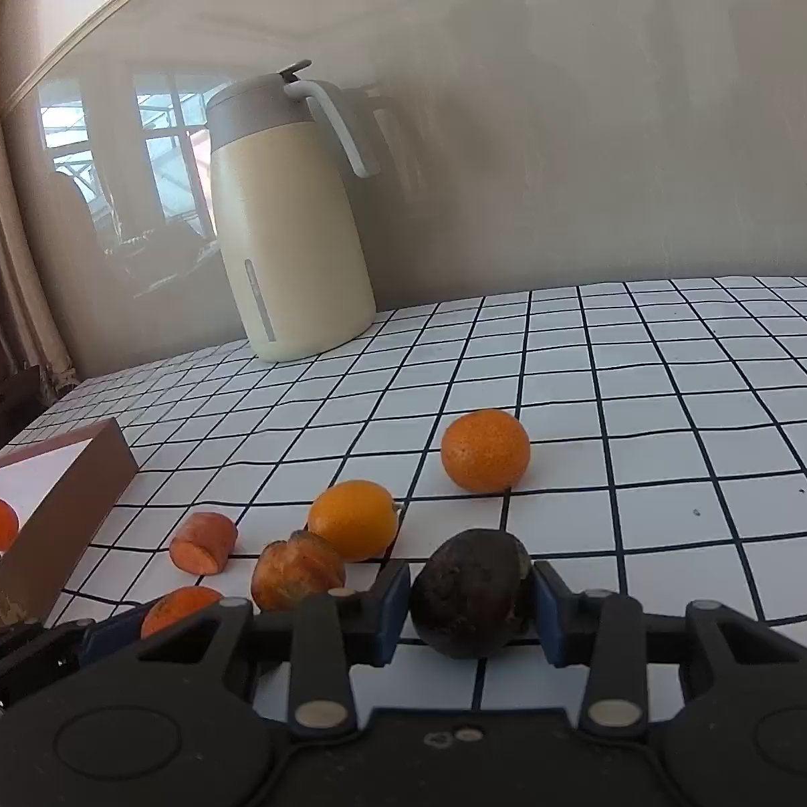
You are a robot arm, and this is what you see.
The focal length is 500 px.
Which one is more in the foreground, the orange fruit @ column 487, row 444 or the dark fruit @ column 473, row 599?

the dark fruit

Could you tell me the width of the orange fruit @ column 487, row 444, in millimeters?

38 millimeters

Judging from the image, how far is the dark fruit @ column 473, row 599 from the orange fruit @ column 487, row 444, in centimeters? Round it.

9 centimeters

